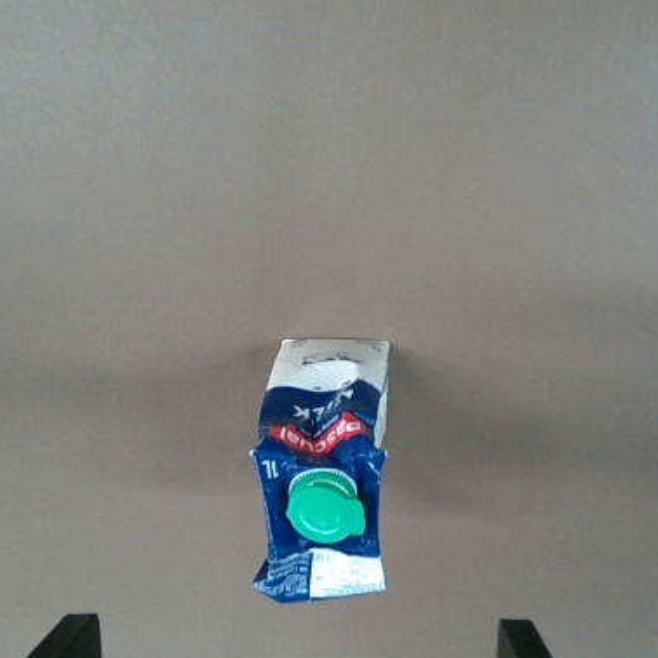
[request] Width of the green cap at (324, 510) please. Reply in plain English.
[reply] Approximately 3.2 centimeters.
